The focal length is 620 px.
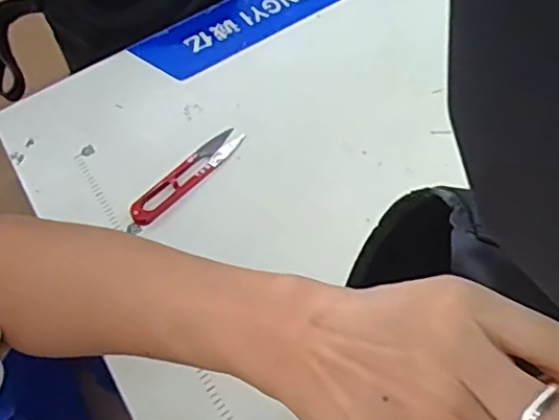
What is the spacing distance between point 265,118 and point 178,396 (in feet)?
0.849

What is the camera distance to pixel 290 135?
0.557 m

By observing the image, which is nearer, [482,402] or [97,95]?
[482,402]

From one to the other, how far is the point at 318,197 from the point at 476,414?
1.353 feet

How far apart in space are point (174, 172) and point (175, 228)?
1.86 inches

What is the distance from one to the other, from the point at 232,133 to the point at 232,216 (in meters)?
0.075

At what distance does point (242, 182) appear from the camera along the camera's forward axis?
1.798 feet

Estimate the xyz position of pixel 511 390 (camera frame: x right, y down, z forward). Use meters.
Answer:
(0.064, 0.050, 0.174)

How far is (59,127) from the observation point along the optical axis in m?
0.561

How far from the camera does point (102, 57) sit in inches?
24.78

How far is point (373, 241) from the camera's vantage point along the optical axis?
30.1cm

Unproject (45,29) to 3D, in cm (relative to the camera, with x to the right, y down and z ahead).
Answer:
(-24.8, -19.0, 65.2)

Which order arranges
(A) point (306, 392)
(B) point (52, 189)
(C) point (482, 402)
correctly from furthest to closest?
(B) point (52, 189), (A) point (306, 392), (C) point (482, 402)

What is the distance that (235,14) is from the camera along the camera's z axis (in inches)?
25.10

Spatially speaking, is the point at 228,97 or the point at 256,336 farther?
the point at 228,97

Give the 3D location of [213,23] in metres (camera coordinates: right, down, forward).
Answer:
(-0.067, -0.189, 0.631)

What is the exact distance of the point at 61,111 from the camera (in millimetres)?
573

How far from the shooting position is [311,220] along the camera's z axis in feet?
1.918

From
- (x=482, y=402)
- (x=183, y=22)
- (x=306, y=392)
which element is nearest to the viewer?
(x=482, y=402)

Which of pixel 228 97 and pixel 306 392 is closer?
pixel 306 392

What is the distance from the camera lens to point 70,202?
534mm

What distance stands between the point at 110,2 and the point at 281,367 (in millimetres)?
608

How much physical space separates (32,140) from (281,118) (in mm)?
227
